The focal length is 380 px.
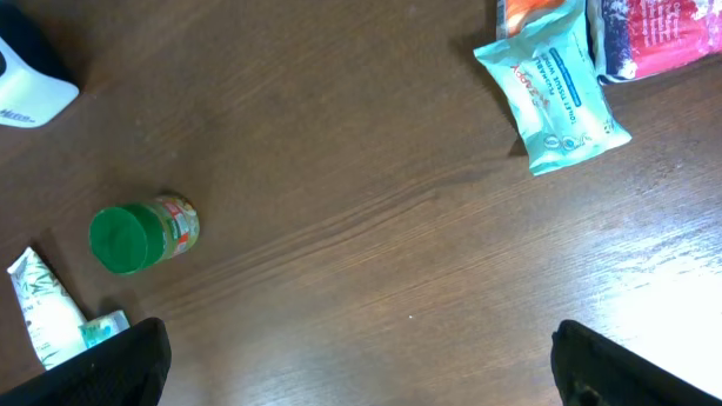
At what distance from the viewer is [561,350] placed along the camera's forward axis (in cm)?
9.1

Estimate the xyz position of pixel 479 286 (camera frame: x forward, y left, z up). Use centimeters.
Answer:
(37.2, -11.5, -8.1)

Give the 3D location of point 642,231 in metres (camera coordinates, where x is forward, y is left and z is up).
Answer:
(0.336, -0.247, -0.025)

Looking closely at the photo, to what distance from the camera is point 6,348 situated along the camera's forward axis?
522 millimetres

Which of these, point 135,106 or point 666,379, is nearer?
point 666,379

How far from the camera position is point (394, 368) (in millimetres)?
406

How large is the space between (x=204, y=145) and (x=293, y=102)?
112 millimetres

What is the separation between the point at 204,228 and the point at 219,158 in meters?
0.083

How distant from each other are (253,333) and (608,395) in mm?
414

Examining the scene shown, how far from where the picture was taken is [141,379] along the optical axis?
0.275 feet

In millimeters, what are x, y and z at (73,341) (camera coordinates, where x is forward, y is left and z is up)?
(459, 352, -170)

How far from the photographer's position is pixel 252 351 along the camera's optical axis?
0.439 metres

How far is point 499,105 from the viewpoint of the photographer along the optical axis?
342 millimetres

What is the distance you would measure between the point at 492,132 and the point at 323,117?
159 mm

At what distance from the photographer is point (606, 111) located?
0.934ft

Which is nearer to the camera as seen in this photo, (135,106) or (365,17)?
(365,17)

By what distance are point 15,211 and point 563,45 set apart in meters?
0.636

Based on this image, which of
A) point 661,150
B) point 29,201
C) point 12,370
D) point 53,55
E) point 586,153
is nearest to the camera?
point 586,153

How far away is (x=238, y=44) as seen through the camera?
0.382 meters

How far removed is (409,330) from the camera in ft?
1.295

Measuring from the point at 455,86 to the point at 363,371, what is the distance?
1.007 feet

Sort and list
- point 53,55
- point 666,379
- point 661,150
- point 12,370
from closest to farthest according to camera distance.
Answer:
point 666,379
point 661,150
point 53,55
point 12,370
